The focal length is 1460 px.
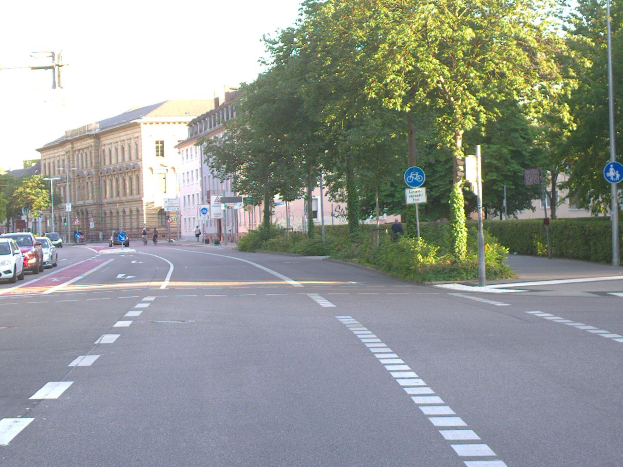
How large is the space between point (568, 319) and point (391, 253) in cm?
2760

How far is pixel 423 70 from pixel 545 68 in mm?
3195

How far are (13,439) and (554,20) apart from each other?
2733 cm

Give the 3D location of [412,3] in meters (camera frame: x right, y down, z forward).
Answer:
(2.47, -5.59, 35.81)

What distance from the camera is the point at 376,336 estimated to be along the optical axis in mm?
19546

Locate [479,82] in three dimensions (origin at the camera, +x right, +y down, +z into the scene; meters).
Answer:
(4.20, -3.73, 36.56)

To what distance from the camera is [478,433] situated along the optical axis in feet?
35.4

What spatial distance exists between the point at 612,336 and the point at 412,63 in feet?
56.4

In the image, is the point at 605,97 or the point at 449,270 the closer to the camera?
the point at 449,270

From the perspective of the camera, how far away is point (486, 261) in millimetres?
37214

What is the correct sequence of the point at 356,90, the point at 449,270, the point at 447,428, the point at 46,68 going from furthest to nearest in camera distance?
the point at 356,90 > the point at 449,270 > the point at 46,68 > the point at 447,428

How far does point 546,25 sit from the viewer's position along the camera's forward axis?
36.4 meters

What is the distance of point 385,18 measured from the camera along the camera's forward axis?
3908 cm

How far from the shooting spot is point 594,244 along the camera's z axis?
4587 cm

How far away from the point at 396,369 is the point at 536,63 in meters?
22.7

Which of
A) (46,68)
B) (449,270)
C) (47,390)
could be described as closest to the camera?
(47,390)

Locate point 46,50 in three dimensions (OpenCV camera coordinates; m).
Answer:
(-6.36, -4.37, 34.90)

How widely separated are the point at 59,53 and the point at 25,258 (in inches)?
595

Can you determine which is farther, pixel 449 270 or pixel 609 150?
pixel 609 150

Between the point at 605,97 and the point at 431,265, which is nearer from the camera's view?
the point at 431,265

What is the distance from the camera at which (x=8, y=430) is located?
11043 millimetres

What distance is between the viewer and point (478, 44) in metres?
35.8

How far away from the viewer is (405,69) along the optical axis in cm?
3454
